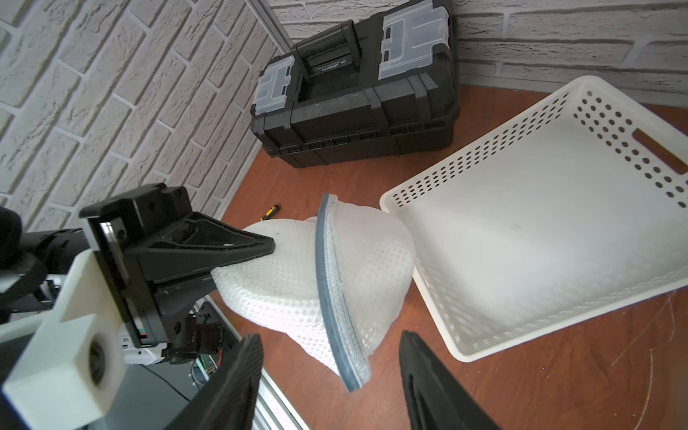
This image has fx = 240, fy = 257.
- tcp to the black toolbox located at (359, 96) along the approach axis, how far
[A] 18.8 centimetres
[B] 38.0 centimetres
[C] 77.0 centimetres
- B
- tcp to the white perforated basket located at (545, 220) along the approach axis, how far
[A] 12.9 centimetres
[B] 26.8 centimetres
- B
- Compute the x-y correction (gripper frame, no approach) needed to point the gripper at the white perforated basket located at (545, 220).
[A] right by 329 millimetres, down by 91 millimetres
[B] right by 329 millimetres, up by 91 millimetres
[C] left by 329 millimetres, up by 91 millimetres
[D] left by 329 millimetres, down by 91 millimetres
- A
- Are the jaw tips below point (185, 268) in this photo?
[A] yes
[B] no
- A
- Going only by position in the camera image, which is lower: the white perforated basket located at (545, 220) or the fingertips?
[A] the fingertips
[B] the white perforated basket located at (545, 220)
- A
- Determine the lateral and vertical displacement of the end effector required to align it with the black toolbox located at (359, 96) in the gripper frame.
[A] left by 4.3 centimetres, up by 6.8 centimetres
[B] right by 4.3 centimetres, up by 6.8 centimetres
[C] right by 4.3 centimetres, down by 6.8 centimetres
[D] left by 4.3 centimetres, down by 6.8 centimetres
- B
